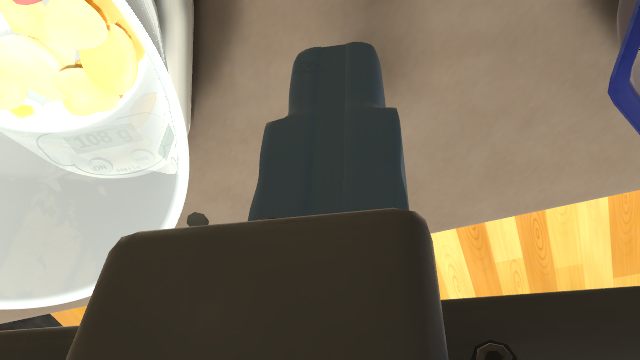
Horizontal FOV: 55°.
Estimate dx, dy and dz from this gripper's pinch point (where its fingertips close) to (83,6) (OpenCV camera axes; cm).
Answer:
(-10.7, -5.2, 10.5)

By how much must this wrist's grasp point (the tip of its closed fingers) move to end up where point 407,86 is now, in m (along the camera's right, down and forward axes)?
(0.043, -0.030, 0.184)

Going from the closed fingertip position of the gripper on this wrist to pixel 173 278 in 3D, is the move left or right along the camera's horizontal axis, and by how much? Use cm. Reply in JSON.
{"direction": "left", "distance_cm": 1.9}

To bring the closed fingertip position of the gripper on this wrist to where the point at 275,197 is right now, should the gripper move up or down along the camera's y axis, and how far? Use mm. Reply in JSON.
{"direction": "down", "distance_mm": 26}

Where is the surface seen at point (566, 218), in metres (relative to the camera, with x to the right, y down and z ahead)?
(0.565, 0.088, 1.400)

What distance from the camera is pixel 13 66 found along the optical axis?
28.6cm

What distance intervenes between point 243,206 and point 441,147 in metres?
0.14

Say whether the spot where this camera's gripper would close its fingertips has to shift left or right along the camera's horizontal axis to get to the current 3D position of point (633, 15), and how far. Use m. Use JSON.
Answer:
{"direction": "right", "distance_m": 0.098}

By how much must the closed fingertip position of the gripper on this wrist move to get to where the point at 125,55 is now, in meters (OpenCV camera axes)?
(-0.095, -0.034, 0.123)

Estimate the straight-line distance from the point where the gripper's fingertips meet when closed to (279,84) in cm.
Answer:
19.1

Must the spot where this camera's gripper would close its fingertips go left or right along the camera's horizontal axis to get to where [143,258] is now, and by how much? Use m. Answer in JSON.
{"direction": "left", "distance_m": 0.022}

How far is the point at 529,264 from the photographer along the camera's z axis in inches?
59.43

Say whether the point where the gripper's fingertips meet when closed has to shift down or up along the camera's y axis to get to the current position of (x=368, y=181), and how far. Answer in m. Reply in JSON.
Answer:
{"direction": "down", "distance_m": 0.023}

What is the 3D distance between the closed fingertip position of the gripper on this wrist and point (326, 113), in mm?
32

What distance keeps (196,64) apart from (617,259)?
1.42 metres

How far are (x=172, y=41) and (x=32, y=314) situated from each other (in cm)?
31.6

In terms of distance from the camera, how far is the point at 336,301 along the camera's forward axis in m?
0.05

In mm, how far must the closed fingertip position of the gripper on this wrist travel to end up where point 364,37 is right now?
174

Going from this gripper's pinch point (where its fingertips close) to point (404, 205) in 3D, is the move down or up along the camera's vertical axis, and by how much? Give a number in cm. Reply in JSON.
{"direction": "down", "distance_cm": 2.7}

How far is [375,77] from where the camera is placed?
0.13 metres
